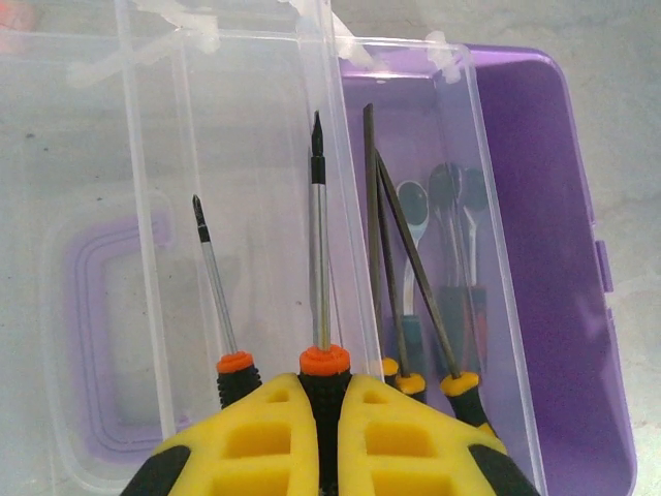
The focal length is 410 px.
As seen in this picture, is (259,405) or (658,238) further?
(658,238)

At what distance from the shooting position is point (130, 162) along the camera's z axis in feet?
0.738

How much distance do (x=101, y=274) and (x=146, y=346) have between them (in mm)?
45

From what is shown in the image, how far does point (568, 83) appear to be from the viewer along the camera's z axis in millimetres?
344

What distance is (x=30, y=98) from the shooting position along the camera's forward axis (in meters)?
0.212

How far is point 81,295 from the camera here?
210 millimetres

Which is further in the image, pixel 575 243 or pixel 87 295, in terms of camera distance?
pixel 575 243

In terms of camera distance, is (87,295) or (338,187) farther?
(87,295)

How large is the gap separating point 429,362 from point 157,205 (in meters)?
0.194

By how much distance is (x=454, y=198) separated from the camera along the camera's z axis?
270 millimetres

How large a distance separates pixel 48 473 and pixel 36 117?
0.182 metres

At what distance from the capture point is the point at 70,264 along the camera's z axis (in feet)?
0.689

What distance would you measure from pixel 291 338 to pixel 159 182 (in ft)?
0.387

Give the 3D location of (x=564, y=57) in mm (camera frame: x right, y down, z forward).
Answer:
(207, -165, 346)

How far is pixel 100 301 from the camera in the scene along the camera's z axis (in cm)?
21.3

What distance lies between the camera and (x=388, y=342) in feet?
0.587

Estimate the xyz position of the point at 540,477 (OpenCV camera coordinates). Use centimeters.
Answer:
(9.4, 10.0, 17.5)
